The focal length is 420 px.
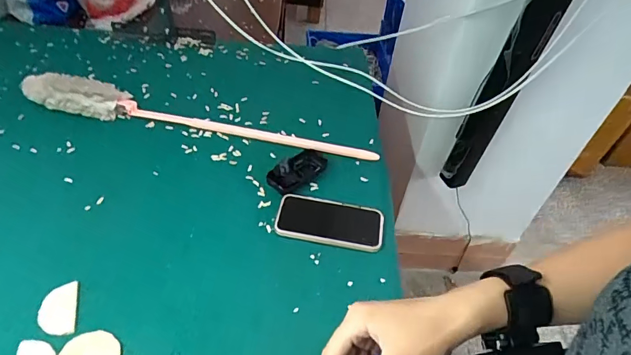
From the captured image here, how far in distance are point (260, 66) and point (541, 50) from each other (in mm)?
582

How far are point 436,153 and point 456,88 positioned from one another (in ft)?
0.658

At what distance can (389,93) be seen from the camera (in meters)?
0.954

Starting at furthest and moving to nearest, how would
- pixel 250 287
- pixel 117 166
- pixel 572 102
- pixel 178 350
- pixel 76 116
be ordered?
pixel 572 102 > pixel 76 116 > pixel 117 166 > pixel 250 287 > pixel 178 350

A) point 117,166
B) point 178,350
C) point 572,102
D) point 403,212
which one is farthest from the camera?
point 403,212

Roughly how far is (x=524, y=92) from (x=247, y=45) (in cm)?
61.0

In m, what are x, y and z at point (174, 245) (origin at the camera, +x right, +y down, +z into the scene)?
(-0.212, 0.101, 0.625)

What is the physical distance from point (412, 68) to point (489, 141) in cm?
26.0

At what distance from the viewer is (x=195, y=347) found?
20.44 inches

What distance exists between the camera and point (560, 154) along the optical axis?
106.4cm

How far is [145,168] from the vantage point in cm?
71.2

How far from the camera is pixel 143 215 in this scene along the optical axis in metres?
0.653

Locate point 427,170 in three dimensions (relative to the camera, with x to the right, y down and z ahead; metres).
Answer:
(0.308, -0.019, 1.152)

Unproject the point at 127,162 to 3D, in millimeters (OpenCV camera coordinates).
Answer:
(-323, -26, 717)

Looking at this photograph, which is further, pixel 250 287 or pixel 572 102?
pixel 572 102

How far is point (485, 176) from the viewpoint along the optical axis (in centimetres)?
109.9

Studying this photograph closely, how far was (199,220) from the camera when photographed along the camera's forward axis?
65.0 centimetres

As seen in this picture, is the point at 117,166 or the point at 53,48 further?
the point at 53,48

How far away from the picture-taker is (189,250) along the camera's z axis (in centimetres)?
61.8

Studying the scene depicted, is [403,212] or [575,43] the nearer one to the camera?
[575,43]

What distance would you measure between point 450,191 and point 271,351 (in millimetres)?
758

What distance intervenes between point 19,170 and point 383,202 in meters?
0.602

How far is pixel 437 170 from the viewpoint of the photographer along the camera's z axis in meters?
1.156
